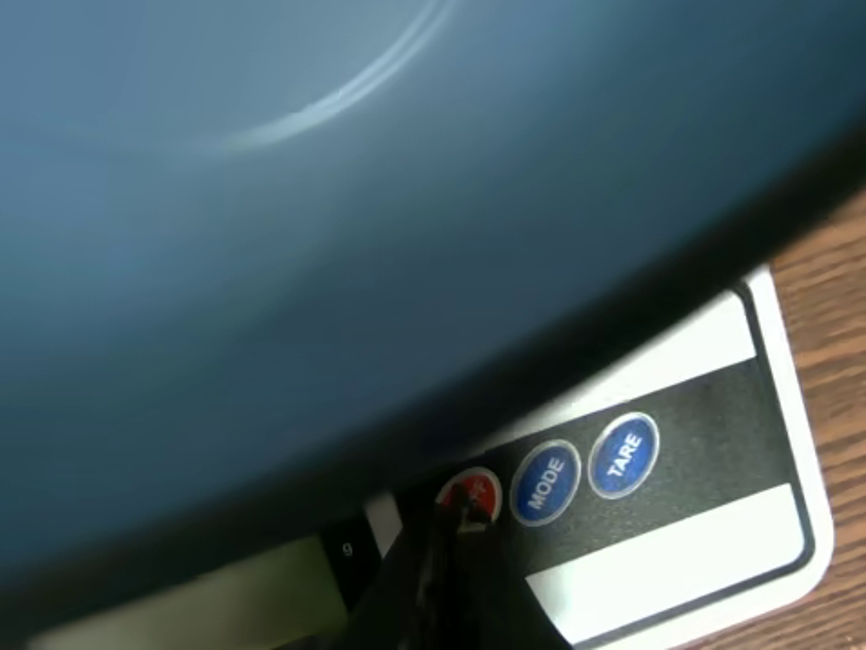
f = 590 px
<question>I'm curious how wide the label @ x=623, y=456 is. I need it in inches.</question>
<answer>0.4 in</answer>
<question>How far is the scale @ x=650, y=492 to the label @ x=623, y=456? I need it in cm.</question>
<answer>0.8 cm</answer>
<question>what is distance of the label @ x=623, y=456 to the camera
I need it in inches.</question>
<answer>4.0 in</answer>
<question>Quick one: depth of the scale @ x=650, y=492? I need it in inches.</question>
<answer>4.1 in</answer>
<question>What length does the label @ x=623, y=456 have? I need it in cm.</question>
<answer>1.6 cm</answer>
